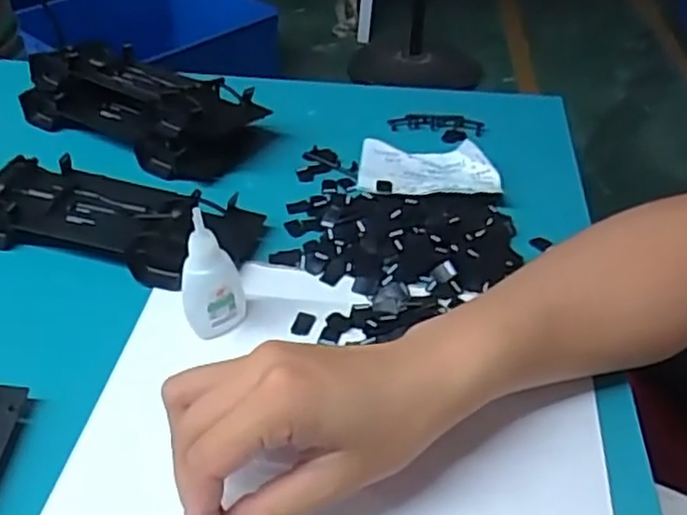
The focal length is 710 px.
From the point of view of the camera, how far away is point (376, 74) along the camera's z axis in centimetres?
275.2

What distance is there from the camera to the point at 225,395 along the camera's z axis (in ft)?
0.956

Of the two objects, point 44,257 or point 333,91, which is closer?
point 44,257

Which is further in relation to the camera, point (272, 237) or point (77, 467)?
point (272, 237)

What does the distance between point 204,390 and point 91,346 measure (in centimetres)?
15.4

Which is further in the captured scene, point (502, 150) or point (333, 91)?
point (333, 91)

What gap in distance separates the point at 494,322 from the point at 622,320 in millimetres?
73

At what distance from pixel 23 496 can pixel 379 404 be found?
18.4 cm

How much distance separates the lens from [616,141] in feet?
6.933

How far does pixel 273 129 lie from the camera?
57.7 centimetres

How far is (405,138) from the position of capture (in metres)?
0.573

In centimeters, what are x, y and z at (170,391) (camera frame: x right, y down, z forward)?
(-7.5, 5.8, 30.8)

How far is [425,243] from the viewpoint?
0.461m

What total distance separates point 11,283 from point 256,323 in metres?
0.169

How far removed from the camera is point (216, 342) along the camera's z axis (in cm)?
40.6

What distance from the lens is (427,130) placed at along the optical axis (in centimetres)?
58.0

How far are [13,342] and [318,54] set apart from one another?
2.314 meters

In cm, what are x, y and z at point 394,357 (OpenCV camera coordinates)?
(2.1, 4.2, 30.4)

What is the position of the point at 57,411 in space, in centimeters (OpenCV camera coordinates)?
(-15.3, 8.3, 37.8)

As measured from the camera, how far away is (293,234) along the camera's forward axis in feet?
1.576

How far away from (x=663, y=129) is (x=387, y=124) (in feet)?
6.107

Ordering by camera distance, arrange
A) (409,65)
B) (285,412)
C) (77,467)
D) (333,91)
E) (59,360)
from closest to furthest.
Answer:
(285,412)
(77,467)
(59,360)
(333,91)
(409,65)

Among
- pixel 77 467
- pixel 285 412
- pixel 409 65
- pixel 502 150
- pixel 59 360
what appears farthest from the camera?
pixel 409 65
